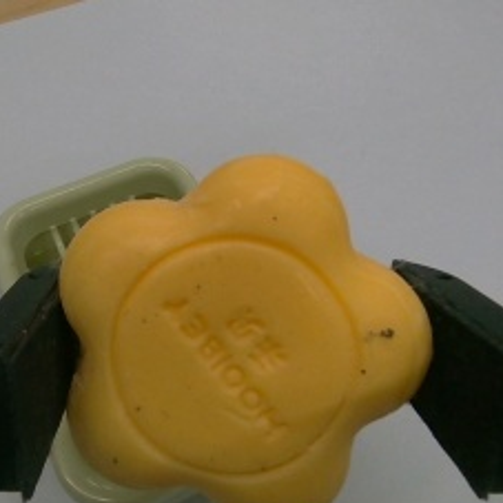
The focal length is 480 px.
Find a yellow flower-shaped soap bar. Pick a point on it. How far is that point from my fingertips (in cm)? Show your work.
Where the fingertips would meet: at (222, 298), depth ≈ 11.4 cm
Yellow flower-shaped soap bar: at (251, 329), depth ≈ 7.2 cm
Forward = object depth - fingertip depth = 7.2 - 11.4 = -4.2 cm
Right of the fingertips ≈ 0.1 cm
Down from the fingertips ≈ 0.2 cm
Straight-line distance = √(forward² + right² + down²) = √((-4.2)² + 0.1² + 0.2²) = 4.2 cm
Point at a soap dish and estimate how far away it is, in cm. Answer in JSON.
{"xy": [36, 227], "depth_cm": 19.4}
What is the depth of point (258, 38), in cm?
29.3
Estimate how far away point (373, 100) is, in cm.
26.1
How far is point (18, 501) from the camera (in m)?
0.164
